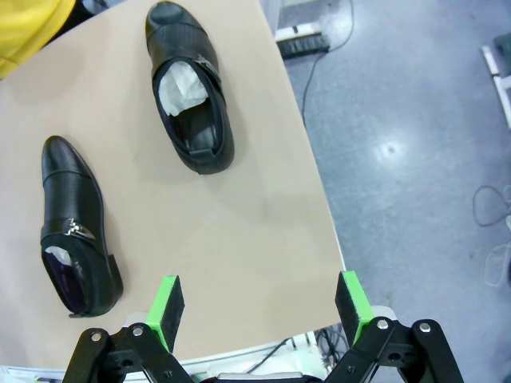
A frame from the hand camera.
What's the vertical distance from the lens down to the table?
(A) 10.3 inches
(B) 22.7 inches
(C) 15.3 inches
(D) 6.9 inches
C
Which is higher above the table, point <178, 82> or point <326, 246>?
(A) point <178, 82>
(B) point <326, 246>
A
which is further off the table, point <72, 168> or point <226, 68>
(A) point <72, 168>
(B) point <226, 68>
A
